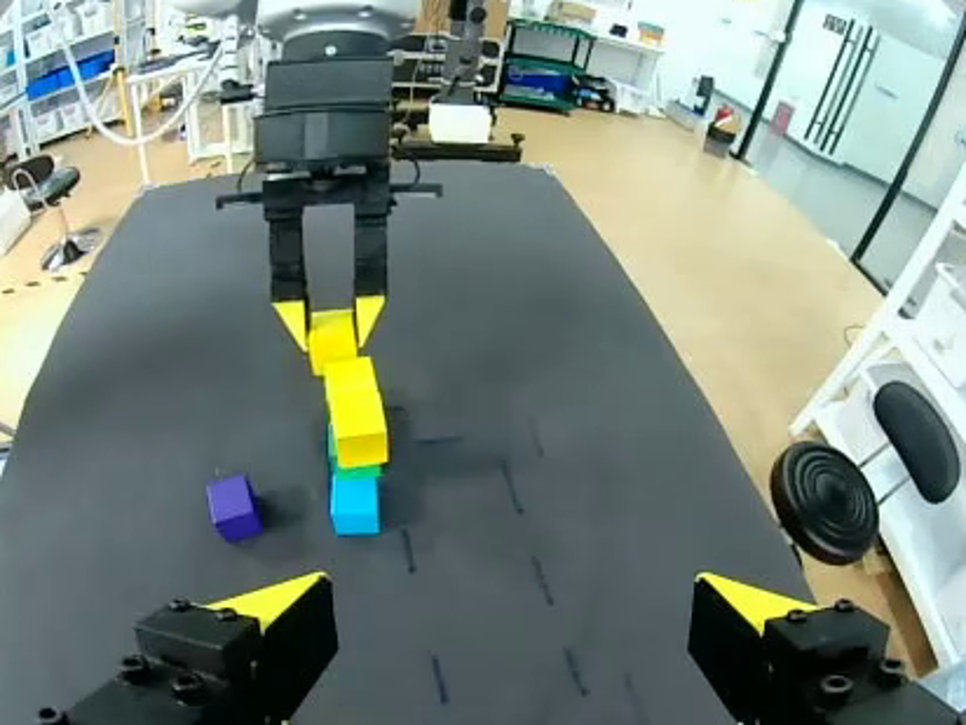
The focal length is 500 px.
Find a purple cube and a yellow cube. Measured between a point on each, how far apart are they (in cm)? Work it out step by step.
Purple cube: pixel (230, 500), depth ≈ 27.5 cm
Yellow cube: pixel (357, 411), depth ≈ 27.1 cm
Gap across the image ≈ 11.2 cm
Depth gap = 27.5 − 27.1 = 0.4 cm
Total distance = √(gap across the image² + depth gap²) = √(11.2² + 0.4²) = 11.2 cm
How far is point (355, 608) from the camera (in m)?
0.281
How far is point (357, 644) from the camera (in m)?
0.266
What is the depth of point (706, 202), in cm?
278.0
